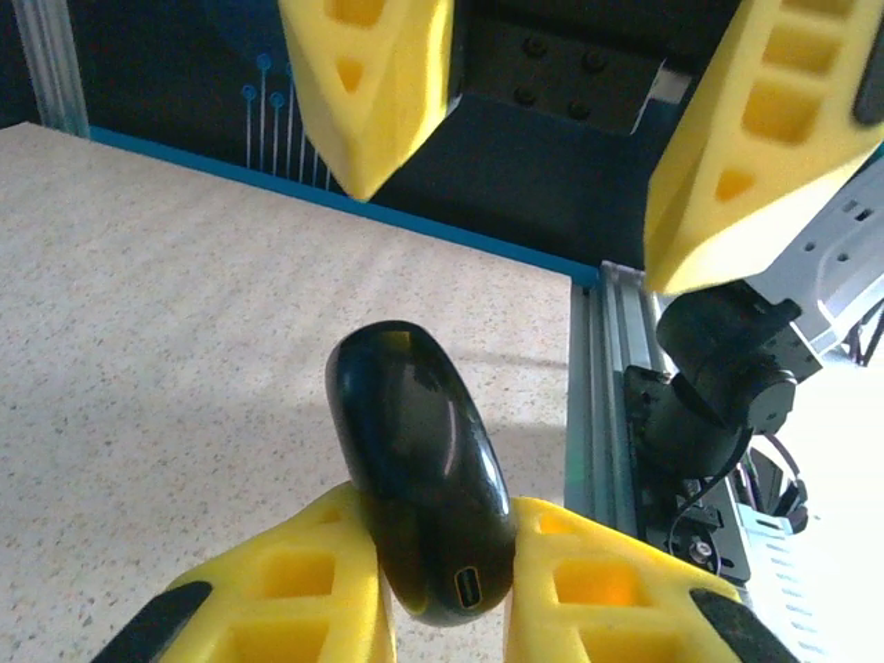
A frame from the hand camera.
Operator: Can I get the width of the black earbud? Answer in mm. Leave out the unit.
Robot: 18
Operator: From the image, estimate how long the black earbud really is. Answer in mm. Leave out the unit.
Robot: 42
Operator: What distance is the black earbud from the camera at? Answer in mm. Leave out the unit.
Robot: 67
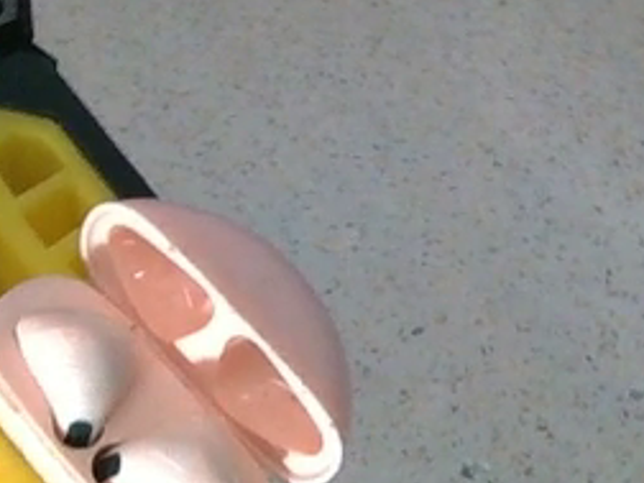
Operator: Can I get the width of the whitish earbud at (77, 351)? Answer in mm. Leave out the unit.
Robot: 13
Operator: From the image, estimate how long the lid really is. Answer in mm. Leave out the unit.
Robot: 41
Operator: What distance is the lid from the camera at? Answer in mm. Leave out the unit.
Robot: 128
